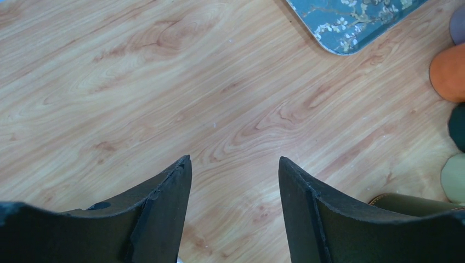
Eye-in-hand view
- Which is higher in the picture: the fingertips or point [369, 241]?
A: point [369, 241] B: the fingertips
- B: the fingertips
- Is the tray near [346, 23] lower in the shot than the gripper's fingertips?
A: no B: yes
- A: no
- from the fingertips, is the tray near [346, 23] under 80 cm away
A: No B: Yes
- B: Yes
